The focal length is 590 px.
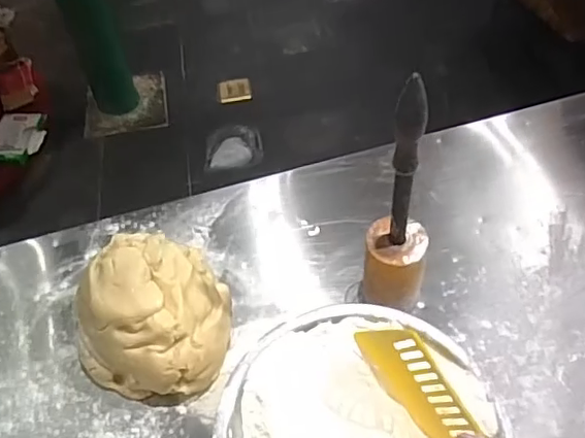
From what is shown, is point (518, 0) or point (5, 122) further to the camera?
point (518, 0)

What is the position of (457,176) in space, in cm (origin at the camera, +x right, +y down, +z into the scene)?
(25.3, -6.6, 91.7)

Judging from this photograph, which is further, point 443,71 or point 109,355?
point 443,71

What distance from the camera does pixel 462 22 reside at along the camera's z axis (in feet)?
7.84

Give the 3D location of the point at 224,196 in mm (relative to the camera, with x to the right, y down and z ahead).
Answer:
(-104, -35, 885)

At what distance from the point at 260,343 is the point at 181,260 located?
13.6 centimetres

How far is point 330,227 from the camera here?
84.8 centimetres

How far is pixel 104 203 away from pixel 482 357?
1.47m

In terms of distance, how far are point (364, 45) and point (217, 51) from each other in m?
0.62

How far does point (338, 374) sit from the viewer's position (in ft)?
2.07

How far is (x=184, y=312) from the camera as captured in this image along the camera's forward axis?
650mm

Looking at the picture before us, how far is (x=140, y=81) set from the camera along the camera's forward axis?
7.395 ft

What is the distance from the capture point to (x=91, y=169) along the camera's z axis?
1982 millimetres

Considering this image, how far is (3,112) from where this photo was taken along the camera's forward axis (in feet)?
6.62

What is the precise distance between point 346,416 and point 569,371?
0.28 metres

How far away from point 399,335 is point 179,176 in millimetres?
1509

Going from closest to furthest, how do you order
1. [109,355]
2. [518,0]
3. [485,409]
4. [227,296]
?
[485,409] < [109,355] < [227,296] < [518,0]

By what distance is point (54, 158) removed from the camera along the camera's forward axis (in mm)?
1979

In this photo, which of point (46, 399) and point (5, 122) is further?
point (5, 122)

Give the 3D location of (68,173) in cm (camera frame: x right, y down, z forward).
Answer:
(-76.0, -15.4, 195.1)

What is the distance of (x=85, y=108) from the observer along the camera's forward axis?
227.0 centimetres

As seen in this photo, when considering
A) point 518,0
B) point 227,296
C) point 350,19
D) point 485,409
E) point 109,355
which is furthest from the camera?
point 350,19

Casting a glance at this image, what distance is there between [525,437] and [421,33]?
2.08 metres
